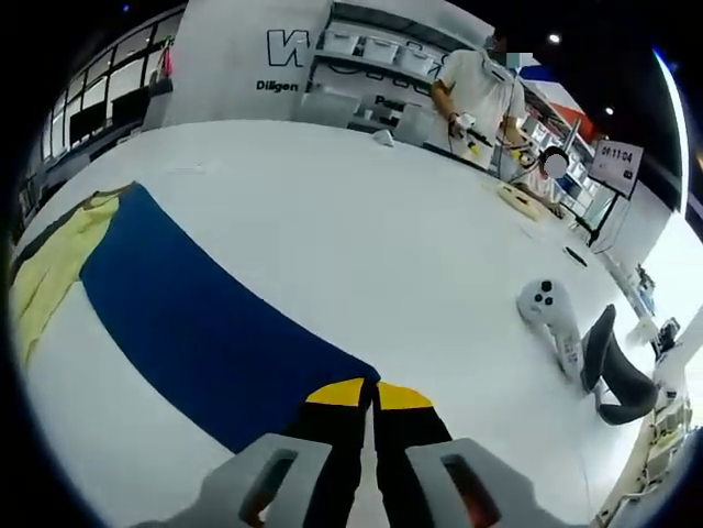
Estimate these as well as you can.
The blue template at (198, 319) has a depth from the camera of 129 mm.
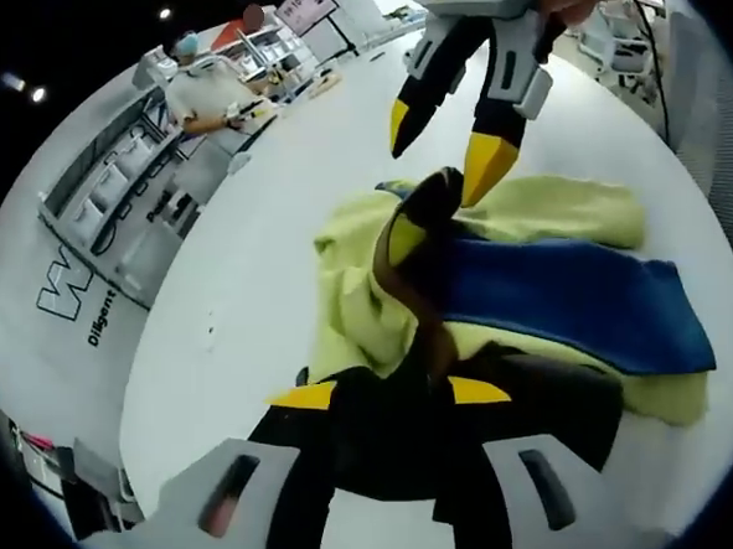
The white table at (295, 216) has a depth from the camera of 354 mm.
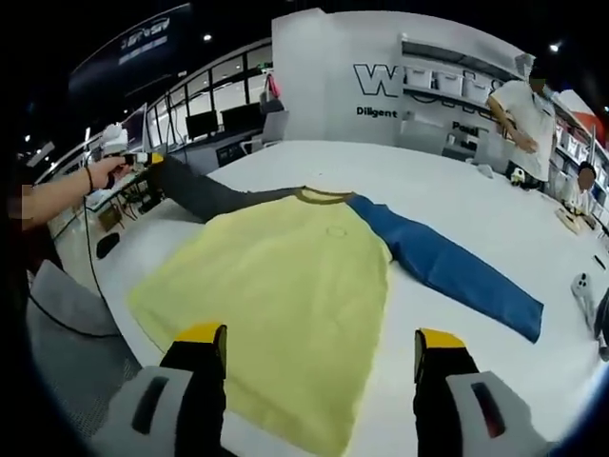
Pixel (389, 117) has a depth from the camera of 2117 mm.
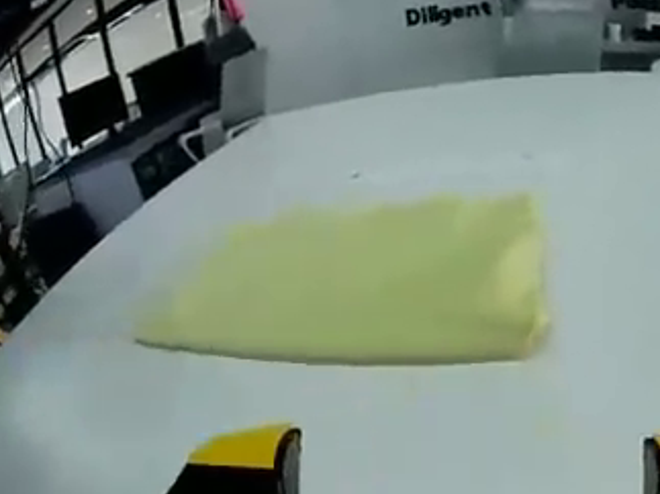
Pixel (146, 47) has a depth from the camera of 3646 mm.
